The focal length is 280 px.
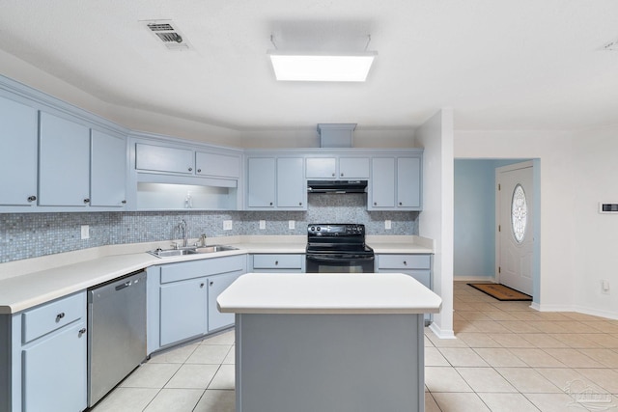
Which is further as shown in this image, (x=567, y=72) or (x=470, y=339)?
(x=470, y=339)

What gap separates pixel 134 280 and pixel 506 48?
3.24 metres

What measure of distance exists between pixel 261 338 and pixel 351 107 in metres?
2.42

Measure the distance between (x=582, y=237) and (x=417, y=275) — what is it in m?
2.50

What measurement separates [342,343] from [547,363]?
2277 millimetres

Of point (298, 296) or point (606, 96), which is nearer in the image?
point (298, 296)

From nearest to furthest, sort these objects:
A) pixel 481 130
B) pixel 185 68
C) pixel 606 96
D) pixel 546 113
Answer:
pixel 185 68, pixel 606 96, pixel 546 113, pixel 481 130

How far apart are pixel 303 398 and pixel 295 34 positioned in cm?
211

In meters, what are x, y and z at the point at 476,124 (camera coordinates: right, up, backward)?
(2.12, 1.03, -3.51)

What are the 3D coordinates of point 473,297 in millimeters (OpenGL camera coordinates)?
(2508, -1397, -4219)

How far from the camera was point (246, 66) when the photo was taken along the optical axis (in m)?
2.11

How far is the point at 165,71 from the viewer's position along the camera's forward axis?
2.20 m

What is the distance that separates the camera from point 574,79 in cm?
228

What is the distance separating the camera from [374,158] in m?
3.56

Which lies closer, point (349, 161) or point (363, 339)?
point (363, 339)

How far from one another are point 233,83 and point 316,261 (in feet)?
6.61

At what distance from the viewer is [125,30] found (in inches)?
66.3

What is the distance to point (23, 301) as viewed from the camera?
4.65 feet

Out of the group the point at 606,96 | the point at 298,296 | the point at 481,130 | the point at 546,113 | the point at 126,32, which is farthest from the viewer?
the point at 481,130

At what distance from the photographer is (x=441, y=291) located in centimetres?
297

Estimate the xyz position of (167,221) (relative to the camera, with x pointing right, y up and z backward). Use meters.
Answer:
(-1.62, -0.18, -3.17)

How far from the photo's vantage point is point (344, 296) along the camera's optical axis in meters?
1.45

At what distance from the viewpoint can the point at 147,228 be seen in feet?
9.89
